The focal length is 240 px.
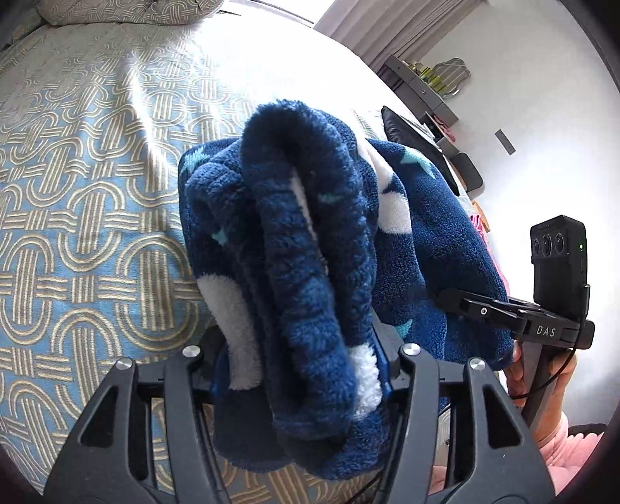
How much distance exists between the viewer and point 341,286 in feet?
0.241

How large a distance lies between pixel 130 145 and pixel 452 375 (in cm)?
29.8

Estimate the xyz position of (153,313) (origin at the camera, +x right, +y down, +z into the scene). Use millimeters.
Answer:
(-106, 48, 148)

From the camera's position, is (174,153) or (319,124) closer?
(319,124)

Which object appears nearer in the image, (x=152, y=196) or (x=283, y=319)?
(x=283, y=319)

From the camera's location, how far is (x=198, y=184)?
0.072m

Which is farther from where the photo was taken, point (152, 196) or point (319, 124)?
point (152, 196)

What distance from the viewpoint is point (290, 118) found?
6.5 centimetres

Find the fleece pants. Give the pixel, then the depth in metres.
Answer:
(310, 248), 0.071 metres

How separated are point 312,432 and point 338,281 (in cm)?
5.3

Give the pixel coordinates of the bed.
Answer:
(78, 232)

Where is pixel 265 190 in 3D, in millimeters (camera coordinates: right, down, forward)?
(-10, -16, 66)

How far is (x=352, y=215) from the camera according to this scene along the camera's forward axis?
7.2 cm

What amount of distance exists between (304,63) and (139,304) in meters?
0.678

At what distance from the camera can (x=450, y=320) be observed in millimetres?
156

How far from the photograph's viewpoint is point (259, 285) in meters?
0.074

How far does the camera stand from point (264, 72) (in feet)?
1.242

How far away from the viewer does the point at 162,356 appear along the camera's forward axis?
0.447 feet

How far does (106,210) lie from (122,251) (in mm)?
44
